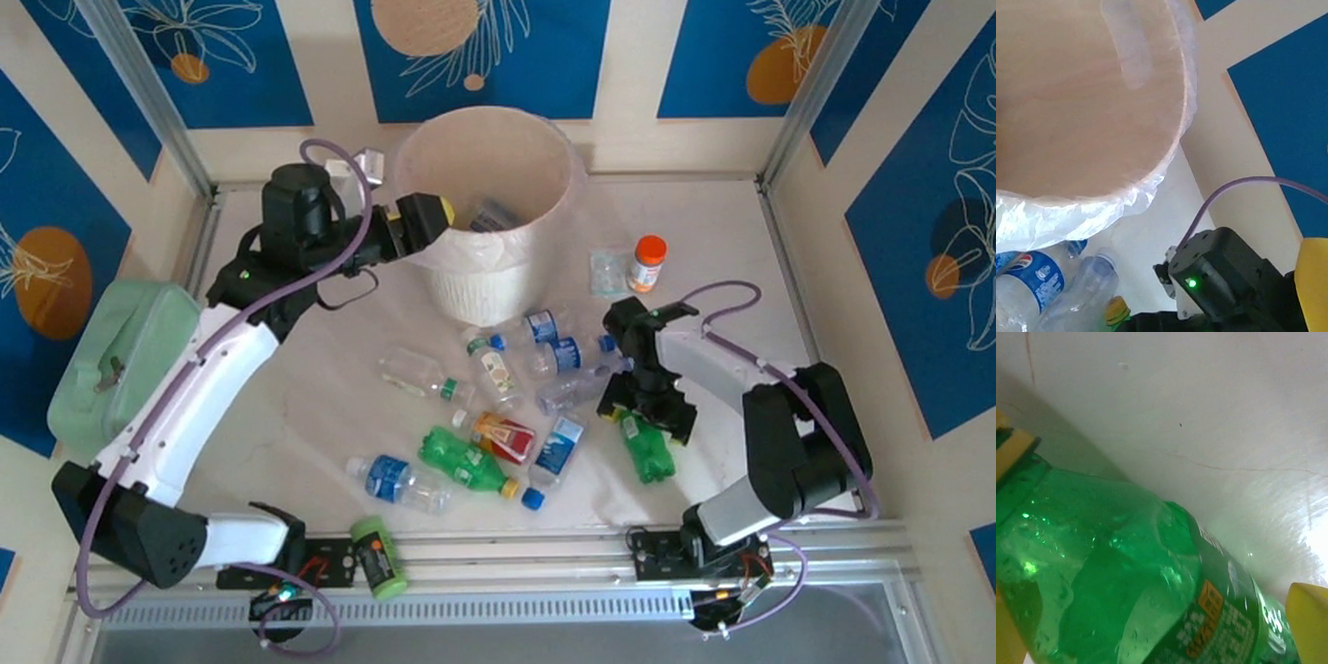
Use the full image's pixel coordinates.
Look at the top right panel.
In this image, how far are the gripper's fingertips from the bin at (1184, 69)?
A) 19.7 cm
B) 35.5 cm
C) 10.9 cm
A
